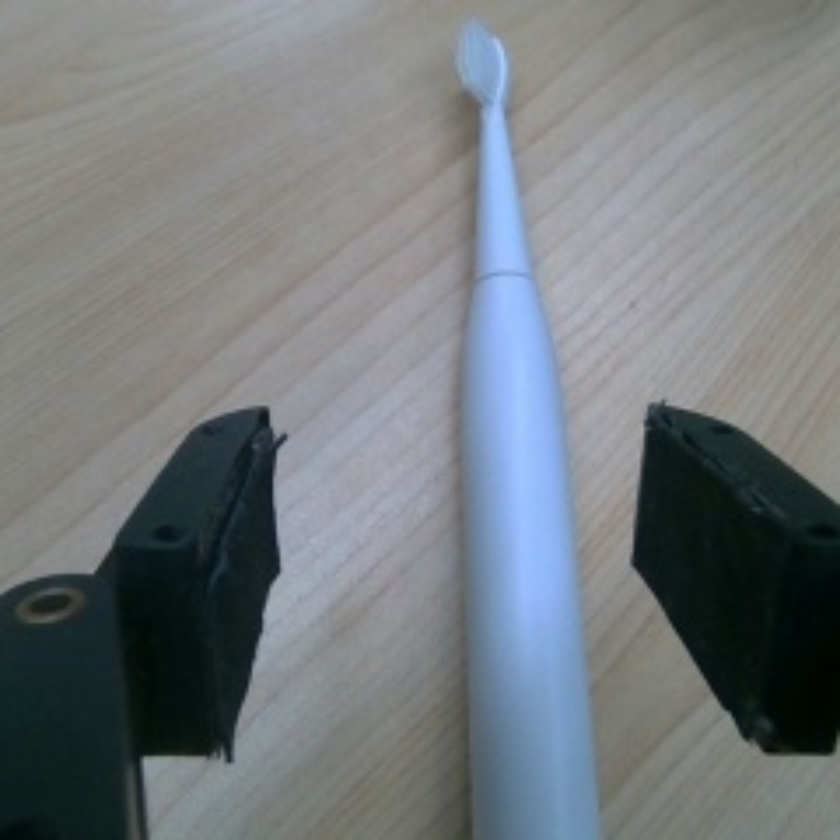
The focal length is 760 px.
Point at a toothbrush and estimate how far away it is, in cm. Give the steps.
Pixel: (519, 526)
Endpoints: (460, 436), (565, 428)
Apparent size = sqrt((565 - 460)^2 + (436 - 428)^2) = 105 px
Physical size: about 2.4 cm
Depth = focal length * physical size / apparent size = 760 * 2.4 / 105 = 17.4 cm
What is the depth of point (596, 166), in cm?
22.1
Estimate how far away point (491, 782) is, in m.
0.153
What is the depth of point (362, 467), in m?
0.189
